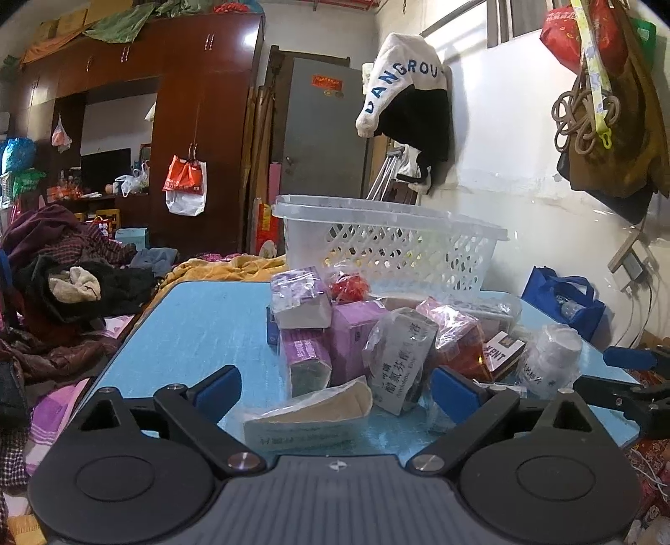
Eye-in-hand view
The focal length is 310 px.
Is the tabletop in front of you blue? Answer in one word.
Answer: Yes
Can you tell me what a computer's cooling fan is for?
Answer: It moves air through the computer to keep its parts from overheating.
Please report the distance between the lens and pixel x=189, y=200. Use a full sentence.
Answer: The distance between the lens and pixel x=189, y=200 is 215.5 cm.
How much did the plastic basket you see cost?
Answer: Can't tell from the photo.
If you measured from the camera, would the point at x=310, y=414 or the desk at x=200, y=317 be closer? Use a full sentence.
Answer: Out of the point at x=310, y=414 and the desk at x=200, y=317, closest to the camera is the point at x=310, y=414.
Please estimate how far the wrapped boxes at x=356, y=336 lies from the point at x=310, y=414. Use a full sentence.
Answer: The real-world distance between the wrapped boxes at x=356, y=336 and the point at x=310, y=414 is approximately 6.2 cm.
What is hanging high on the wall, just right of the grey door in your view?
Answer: It is a black and white hooded top with lettering on it.
